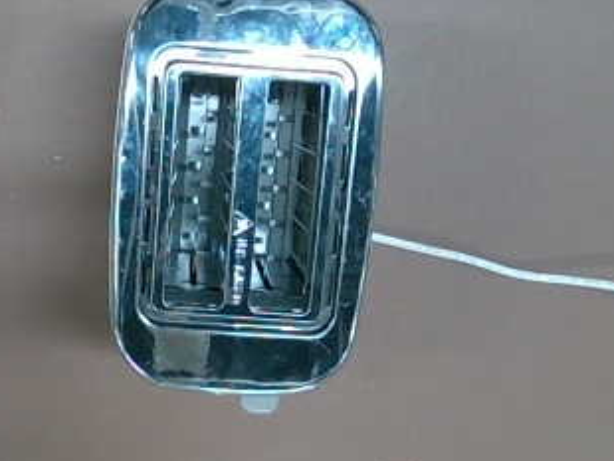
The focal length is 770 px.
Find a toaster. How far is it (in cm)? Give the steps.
Location: (250, 76)
Edges: (114, 181), (373, 201)
Size in pixels = √((373 − 114)² + (201 − 181)²) = 260 px
Physical size ≈ 15.2 cm
Depth = focal length × physical size ÷ size in pixels = 770 × 15.2 ÷ 260 = 45.0 cm
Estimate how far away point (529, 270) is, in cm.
64.6
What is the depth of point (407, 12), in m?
0.611
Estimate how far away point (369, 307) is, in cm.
64.8
